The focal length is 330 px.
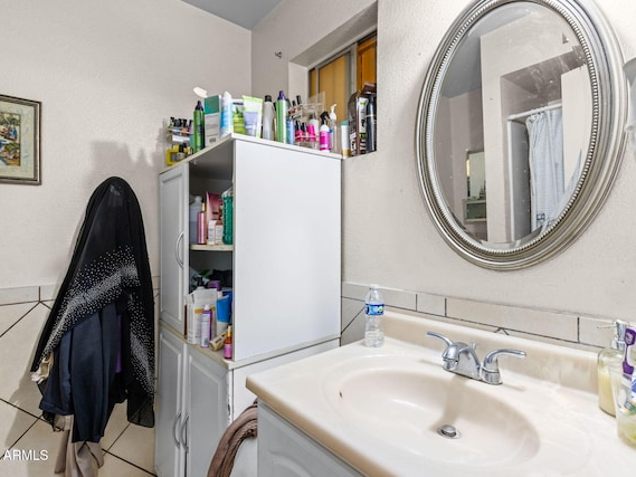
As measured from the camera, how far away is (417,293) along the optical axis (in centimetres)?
104

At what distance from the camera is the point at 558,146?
2.46 feet

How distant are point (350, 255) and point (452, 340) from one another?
493 millimetres

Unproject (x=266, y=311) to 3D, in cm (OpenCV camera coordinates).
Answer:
(-17, 24, 109)

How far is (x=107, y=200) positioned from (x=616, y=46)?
1.63 meters

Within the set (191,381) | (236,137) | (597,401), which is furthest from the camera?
(191,381)

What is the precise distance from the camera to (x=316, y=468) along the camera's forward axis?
0.62m

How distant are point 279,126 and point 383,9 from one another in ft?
1.76

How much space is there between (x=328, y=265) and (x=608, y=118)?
87cm

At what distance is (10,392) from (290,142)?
144 cm

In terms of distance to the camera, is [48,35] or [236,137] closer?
[236,137]

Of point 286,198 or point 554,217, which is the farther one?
point 286,198

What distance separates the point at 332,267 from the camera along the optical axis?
4.12 ft

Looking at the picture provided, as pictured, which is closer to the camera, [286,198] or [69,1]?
[286,198]

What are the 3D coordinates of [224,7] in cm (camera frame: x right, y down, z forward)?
(-48, -119, 173)

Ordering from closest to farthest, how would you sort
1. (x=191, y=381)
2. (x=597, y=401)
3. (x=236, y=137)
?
(x=597, y=401), (x=236, y=137), (x=191, y=381)

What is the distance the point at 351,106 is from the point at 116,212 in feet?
3.39

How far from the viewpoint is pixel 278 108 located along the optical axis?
1181 millimetres

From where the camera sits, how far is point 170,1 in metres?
1.66

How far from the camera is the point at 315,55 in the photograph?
1536 mm

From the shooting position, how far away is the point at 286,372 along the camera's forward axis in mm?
817

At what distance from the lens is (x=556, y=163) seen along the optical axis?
75cm

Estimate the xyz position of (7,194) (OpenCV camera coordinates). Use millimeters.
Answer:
(-1184, -166, 1301)
